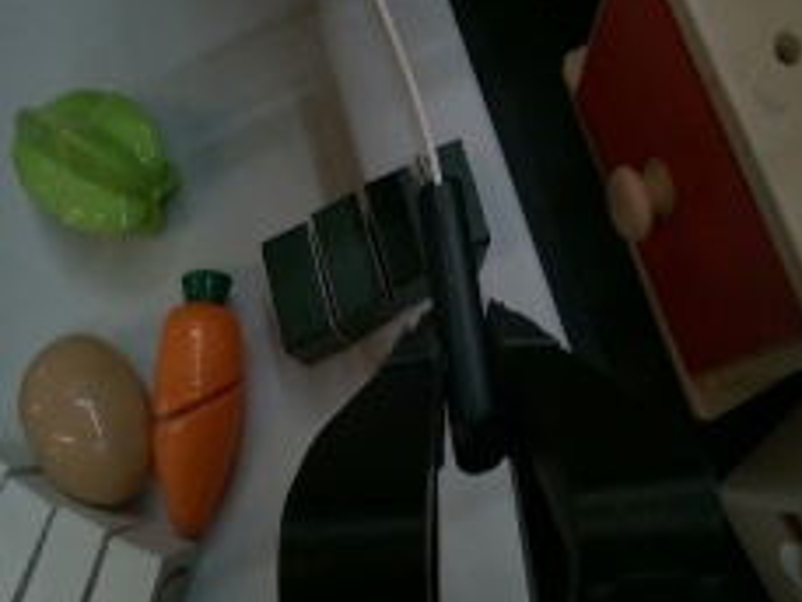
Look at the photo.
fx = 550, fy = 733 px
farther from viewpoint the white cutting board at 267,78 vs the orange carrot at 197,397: white cutting board
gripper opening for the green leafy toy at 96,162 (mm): 68
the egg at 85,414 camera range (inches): 8.7
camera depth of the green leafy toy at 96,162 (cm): 23.9
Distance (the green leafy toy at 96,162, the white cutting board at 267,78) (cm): 8.9
